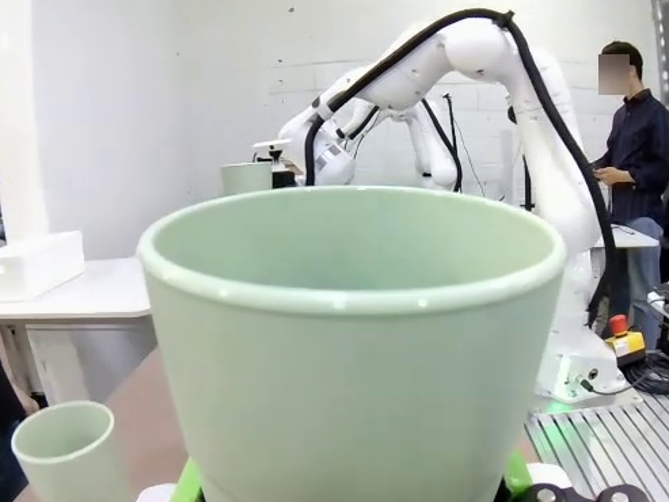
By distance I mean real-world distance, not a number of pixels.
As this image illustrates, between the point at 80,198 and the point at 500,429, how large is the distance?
231.0cm

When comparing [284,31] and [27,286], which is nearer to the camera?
[27,286]

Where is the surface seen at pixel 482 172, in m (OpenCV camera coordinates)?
(1.046, -0.560, 3.360)

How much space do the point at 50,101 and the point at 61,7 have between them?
0.481 meters

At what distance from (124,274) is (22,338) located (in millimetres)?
1219

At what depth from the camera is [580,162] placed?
2.364 feet

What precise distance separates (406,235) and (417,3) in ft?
12.588

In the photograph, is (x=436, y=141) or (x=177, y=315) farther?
(x=436, y=141)

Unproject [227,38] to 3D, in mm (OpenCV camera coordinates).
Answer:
(-810, -1654, 3515)

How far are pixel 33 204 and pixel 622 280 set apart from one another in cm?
260.5

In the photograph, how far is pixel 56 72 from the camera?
1832 millimetres

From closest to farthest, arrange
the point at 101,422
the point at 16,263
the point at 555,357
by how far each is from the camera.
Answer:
the point at 101,422
the point at 555,357
the point at 16,263

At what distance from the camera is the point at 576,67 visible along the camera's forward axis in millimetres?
3356

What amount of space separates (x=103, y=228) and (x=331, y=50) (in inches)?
87.24

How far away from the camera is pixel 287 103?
3632mm

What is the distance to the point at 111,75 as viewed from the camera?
7.771 feet

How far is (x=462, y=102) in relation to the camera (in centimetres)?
330.0

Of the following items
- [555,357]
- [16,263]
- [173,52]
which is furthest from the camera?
[173,52]

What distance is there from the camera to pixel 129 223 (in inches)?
99.66

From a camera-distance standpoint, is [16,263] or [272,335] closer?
[272,335]

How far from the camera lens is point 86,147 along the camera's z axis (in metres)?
2.103

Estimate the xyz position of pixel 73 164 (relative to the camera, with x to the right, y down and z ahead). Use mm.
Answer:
(-1166, -406, 1986)

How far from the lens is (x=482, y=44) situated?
72.5 centimetres
